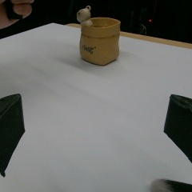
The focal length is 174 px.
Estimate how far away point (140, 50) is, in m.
0.411
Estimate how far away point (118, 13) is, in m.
1.517
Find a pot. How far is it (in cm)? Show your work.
Position in the image: (100, 39)
Edges: (80, 40), (118, 42)
Apparent size = √((118 − 80)² + (42 − 40)²) = 38 px
Real size ≈ 7.7 cm
Depth = focal length × real size / apparent size = 174 × 7.7 / 38 = 35.3 cm
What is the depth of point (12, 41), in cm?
52.6
